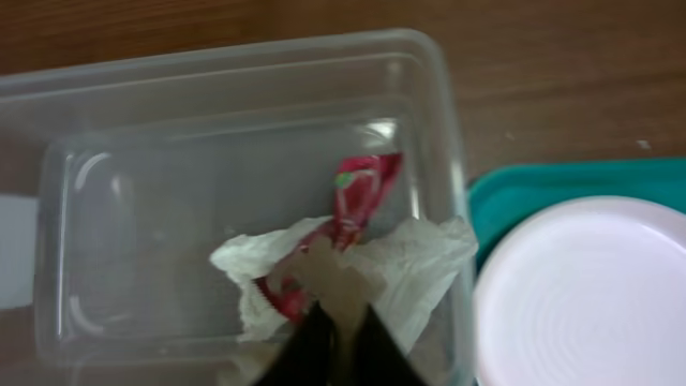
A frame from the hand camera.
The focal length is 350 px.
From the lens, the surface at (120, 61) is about 20.0 cm away.
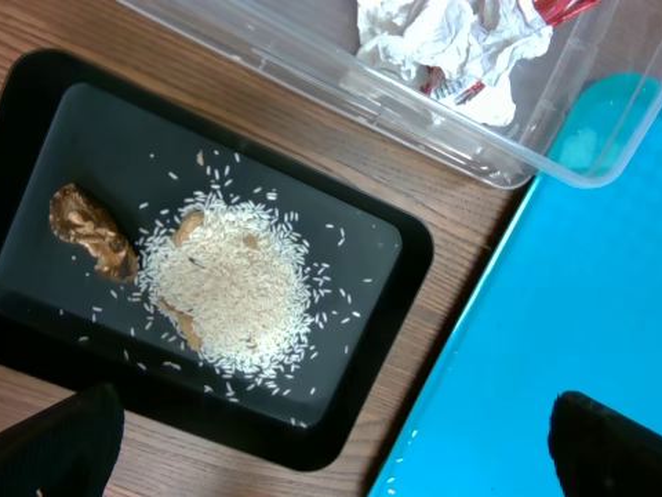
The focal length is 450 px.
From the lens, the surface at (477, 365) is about 34.0 cm away.
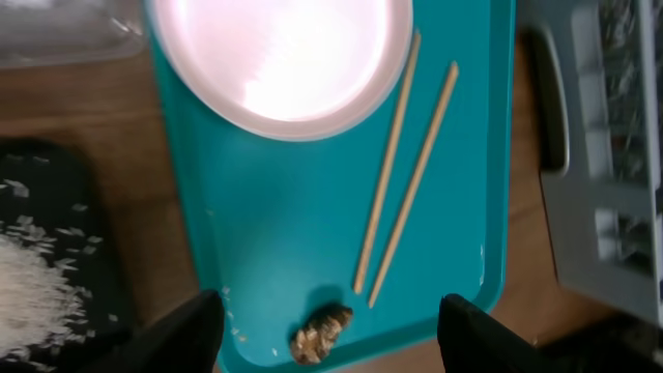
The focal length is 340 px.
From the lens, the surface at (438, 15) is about 29.6 cm away.
